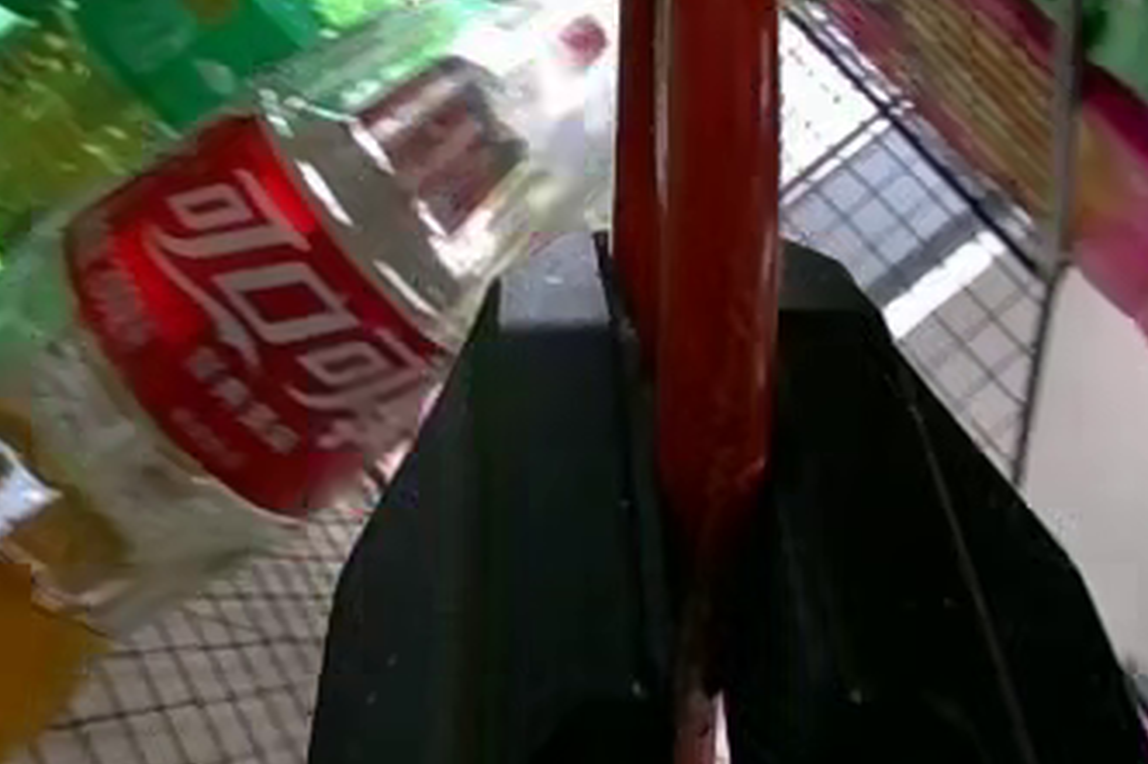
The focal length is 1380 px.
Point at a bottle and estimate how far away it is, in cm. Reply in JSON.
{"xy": [195, 357], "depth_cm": 17.3}
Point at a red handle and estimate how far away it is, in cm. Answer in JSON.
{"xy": [686, 323], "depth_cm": 6.7}
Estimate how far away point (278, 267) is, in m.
0.17
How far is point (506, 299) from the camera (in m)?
0.08
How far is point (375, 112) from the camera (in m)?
0.18
